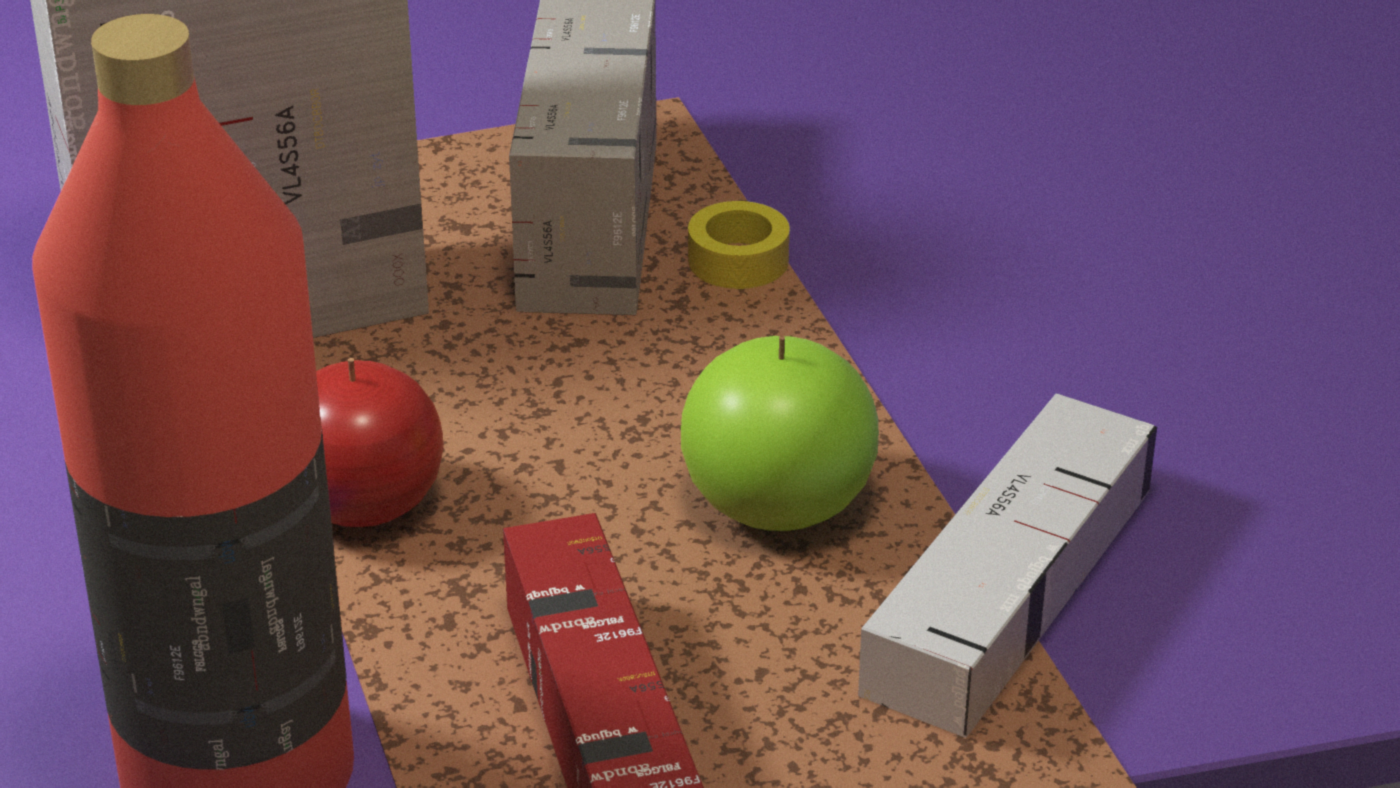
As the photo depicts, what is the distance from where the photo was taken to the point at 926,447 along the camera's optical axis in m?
1.192

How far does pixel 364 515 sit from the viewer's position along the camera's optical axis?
1.117m

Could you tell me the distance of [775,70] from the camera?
4.812 ft

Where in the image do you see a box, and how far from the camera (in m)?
(584, 157), 1.222 m

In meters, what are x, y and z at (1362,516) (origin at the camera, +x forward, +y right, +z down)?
(1.153, 0.281, 0.052)

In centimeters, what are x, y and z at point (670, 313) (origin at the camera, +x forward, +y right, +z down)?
(127.4, -1.4, -3.8)

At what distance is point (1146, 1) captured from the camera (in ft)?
5.027

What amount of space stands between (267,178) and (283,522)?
0.314m

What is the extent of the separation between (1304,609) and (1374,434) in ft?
0.428

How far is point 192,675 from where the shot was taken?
3.094 feet

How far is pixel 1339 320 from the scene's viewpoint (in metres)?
1.273

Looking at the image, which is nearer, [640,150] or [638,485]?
[638,485]

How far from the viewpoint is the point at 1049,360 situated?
1.246m

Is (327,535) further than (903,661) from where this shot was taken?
No

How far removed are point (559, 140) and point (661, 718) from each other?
1.129ft

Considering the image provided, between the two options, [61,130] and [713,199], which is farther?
[713,199]

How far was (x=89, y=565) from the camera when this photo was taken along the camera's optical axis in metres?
0.939

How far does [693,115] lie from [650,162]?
0.087 m
